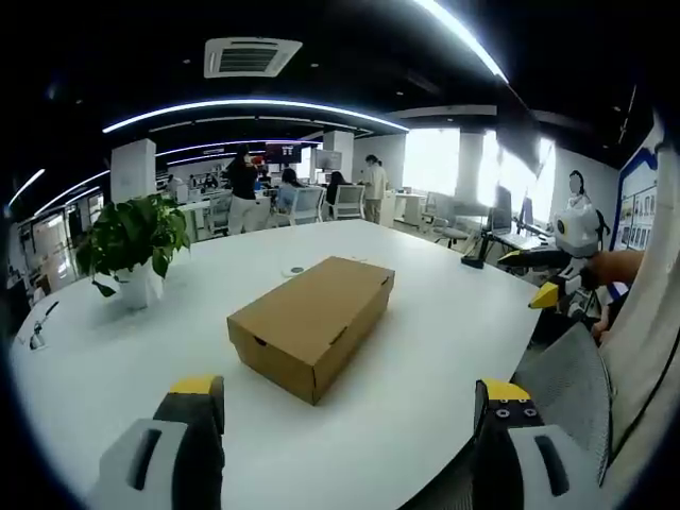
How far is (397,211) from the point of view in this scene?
4537mm

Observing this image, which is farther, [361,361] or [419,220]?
[419,220]

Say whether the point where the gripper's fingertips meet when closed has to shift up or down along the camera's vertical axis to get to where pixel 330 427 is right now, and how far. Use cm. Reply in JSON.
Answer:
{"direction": "down", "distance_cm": 14.1}

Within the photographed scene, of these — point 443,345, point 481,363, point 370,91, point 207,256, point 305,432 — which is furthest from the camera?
point 370,91

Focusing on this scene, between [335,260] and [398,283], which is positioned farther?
[398,283]

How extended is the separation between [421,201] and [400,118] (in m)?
2.227

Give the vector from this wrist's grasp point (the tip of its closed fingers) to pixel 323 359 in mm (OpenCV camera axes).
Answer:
(-28, 45, 122)

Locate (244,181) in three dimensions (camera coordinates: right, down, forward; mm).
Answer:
(-1251, -1140, 2272)

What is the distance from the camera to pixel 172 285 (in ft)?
1.748

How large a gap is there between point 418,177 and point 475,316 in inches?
193.78

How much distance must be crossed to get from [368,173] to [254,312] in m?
3.632

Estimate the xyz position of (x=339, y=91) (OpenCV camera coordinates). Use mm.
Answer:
(-205, -3510, 3159)

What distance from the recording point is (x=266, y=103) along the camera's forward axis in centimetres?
294.9

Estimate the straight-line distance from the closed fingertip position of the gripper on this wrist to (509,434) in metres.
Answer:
0.096

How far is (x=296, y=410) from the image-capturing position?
257 mm

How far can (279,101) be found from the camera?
9.721 ft

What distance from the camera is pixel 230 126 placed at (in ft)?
13.377

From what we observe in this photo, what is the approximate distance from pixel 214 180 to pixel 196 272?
599.1 cm

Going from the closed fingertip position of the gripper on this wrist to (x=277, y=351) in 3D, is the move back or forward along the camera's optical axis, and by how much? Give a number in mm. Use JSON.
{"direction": "forward", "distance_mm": 122}

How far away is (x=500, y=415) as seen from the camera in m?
0.061

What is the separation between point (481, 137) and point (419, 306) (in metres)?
4.852

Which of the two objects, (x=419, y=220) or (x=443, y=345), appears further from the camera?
(x=419, y=220)

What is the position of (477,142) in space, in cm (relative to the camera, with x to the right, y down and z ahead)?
(265.0, -279.6, 348.1)

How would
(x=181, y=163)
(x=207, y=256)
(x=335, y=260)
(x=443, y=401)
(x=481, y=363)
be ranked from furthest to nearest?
(x=181, y=163) → (x=207, y=256) → (x=335, y=260) → (x=481, y=363) → (x=443, y=401)

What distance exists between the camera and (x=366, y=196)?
11.751 ft

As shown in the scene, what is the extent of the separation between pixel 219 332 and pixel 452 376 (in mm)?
438

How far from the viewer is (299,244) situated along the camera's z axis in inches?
34.97
